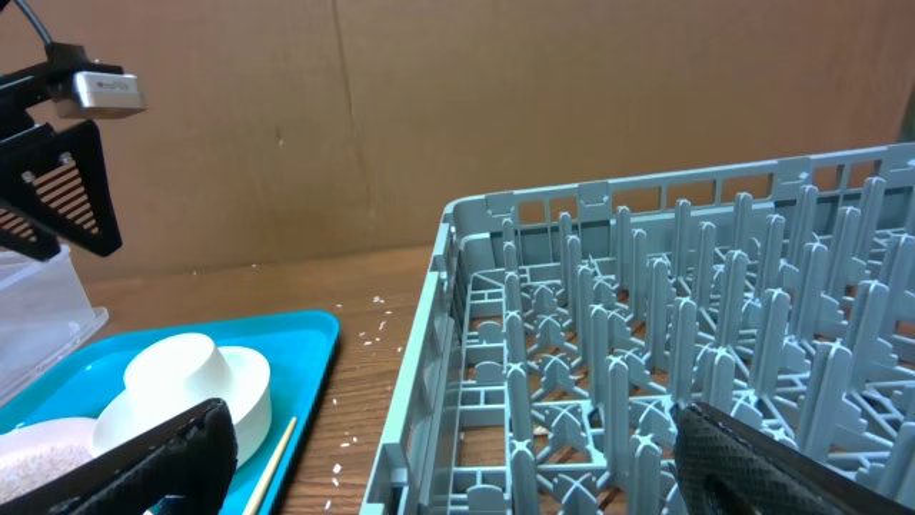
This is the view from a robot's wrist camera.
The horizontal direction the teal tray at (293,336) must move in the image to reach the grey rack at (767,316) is right.
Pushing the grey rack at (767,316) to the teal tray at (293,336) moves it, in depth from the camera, farther
